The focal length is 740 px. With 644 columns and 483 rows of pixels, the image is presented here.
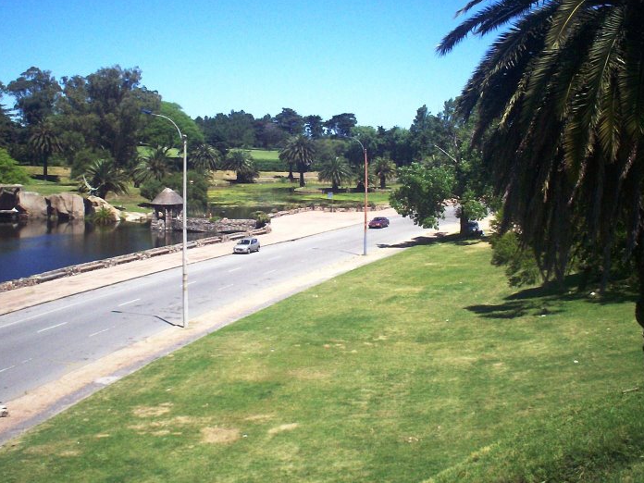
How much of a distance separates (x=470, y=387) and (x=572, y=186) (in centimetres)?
1023

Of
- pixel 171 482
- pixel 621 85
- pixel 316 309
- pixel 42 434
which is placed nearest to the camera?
pixel 621 85

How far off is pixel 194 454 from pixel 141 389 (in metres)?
6.30

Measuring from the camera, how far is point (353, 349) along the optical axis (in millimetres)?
26880

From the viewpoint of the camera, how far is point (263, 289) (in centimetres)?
4286

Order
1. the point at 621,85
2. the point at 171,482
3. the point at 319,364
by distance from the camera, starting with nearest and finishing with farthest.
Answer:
the point at 621,85, the point at 171,482, the point at 319,364

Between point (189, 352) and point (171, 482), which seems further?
point (189, 352)

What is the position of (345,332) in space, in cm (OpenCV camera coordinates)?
(93, 361, 2960)

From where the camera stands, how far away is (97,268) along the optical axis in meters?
53.2

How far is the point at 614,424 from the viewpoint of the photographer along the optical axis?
942 centimetres

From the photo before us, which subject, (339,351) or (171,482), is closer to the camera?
(171,482)

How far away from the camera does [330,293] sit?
3931cm

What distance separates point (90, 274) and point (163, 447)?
35.1 m

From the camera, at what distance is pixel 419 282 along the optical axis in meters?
41.5

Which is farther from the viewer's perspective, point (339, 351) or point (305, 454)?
point (339, 351)

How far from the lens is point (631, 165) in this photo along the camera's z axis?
1117 cm

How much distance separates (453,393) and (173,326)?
16.4 metres

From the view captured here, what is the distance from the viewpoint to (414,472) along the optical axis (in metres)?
14.8

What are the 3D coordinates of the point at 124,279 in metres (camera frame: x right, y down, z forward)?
(-12.84, 2.48, 47.89)

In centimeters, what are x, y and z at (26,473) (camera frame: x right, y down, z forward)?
(-651, 509, 1640)

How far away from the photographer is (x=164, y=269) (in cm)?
5221

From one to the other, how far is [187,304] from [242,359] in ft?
31.9

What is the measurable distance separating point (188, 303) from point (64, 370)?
13.0 meters
